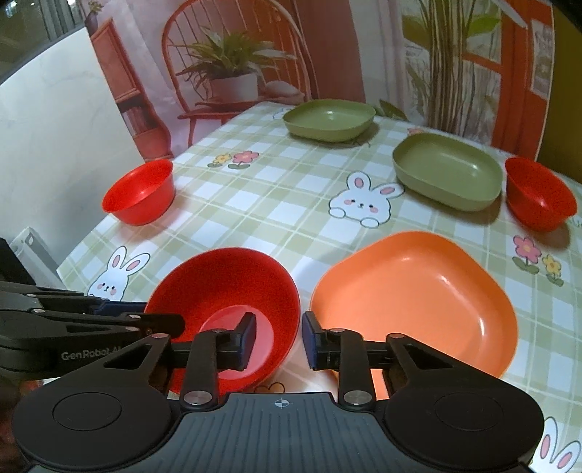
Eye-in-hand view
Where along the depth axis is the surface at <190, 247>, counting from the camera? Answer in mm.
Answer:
296 millimetres.
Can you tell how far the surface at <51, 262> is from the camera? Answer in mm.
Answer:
971 millimetres.
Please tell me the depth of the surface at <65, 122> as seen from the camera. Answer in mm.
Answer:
739 millimetres.
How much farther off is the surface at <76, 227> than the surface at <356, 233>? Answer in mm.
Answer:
753 millimetres.
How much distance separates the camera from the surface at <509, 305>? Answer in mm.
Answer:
150 millimetres.
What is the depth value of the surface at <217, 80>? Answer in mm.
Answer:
600 millimetres.
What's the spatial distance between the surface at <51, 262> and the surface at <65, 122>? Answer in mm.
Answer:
659 millimetres.
